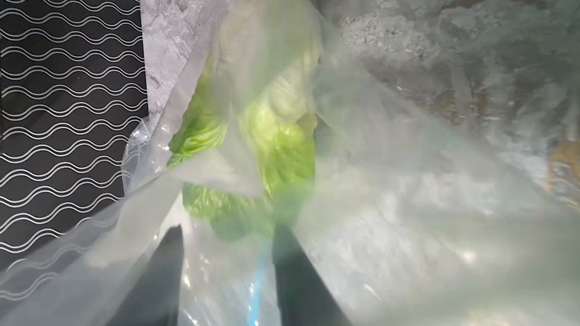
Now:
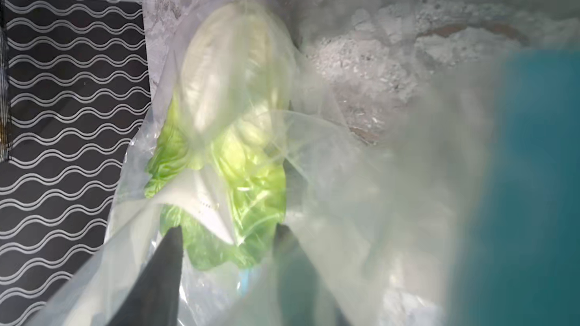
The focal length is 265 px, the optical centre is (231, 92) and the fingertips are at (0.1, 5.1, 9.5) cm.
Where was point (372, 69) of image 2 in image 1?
[397, 42]
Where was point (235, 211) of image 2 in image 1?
[266, 181]
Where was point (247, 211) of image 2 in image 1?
[278, 181]
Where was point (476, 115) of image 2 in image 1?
[499, 73]
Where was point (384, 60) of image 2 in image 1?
[409, 33]
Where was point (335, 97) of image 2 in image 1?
[360, 70]
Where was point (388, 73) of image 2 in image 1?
[413, 44]
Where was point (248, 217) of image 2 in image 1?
[278, 187]
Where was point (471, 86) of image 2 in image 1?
[493, 48]
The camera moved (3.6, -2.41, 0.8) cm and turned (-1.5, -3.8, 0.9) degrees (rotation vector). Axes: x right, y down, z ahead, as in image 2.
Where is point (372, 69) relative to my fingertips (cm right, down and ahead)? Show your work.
In image 1: (397, 42)
Lens distortion: small
Corrected for the turn = (397, 42) rotated by (1.5, 3.8, -0.9) degrees = (423, 29)
Parallax in x = 423 - 372 = 51 px
Pixels from centre = 423 - 231 = 192 px
Depth = (focal length * move right - pixels from centre * move ahead) / parallax = (265 * 3.6 - 192 * 0.8) / 51 = (954 - 153.6) / 51 = 800.4 / 51 = 15.7 cm
Right of the camera = (x - centre x) * depth / focal length = (372 - 231) * 15.7 / 265 = 8.4 cm
Down from the camera = (y - centre y) * depth / focal length = (69 - 92) * 15.7 / 265 = -1.4 cm
From the fingertips = (right, down, depth) - fingertips = (8.4, -1.4, 15.7) - (0.1, 5.1, 9.5) = (8.3, -6.5, 6.2) cm
If I closed now, would that point be between the fingertips? no
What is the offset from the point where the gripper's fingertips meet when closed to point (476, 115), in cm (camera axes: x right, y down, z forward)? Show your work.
In image 1: (499, 73)
Lens distortion: small
Corrected for the turn = (499, 73) rotated by (1.5, 3.8, -0.9) degrees = (538, 60)
Parallax in x = 538 - 476 = 62 px
Pixels from centre = 538 - 231 = 307 px
Depth = (focal length * move right - pixels from centre * move ahead) / parallax = (265 * 3.6 - 307 * 0.8) / 62 = (954 - 245.6) / 62 = 708.4 / 62 = 11.4 cm
Right of the camera = (x - centre x) * depth / focal length = (476 - 231) * 11.4 / 265 = 10.5 cm
Down from the camera = (y - centre y) * depth / focal length = (115 - 92) * 11.4 / 265 = 1.0 cm
From the fingertips = (right, down, depth) - fingertips = (10.5, 1.0, 11.4) - (0.1, 5.1, 9.5) = (10.4, -4.1, 1.9) cm
If I closed now, would that point be between the fingertips? no
